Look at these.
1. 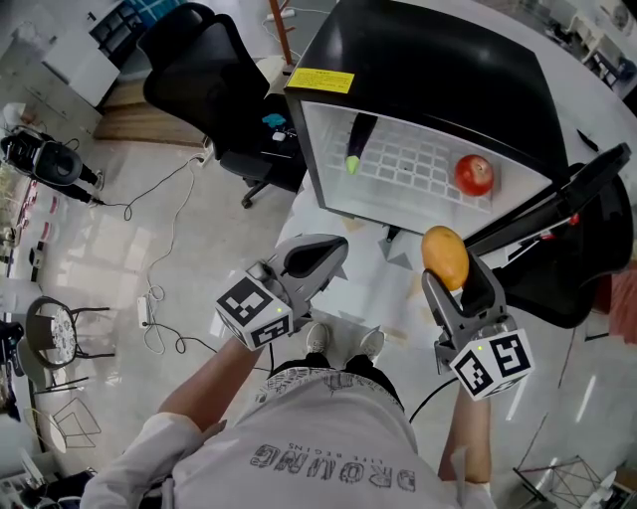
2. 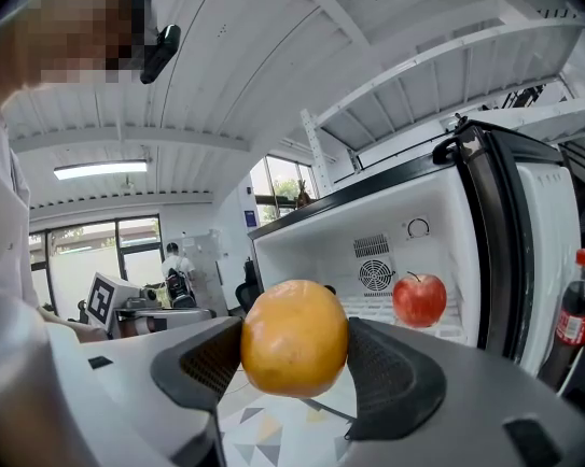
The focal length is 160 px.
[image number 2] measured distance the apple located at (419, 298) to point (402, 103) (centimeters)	110
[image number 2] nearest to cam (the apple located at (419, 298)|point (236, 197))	apple located at (419, 298)
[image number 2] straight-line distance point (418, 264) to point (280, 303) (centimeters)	36
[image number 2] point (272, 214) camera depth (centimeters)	464
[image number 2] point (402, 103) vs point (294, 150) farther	point (294, 150)
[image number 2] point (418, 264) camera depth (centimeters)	30
